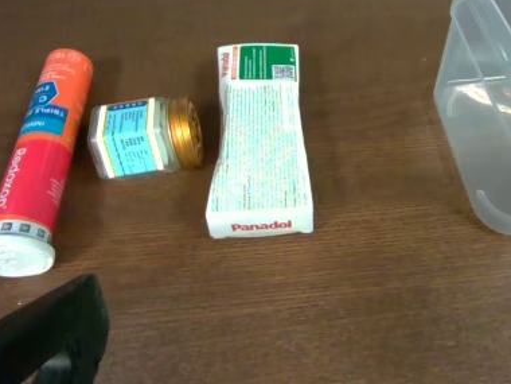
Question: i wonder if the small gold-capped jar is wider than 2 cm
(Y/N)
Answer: Y.

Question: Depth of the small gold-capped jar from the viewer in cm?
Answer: 22.0

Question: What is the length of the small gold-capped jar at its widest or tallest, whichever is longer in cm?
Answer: 5.4

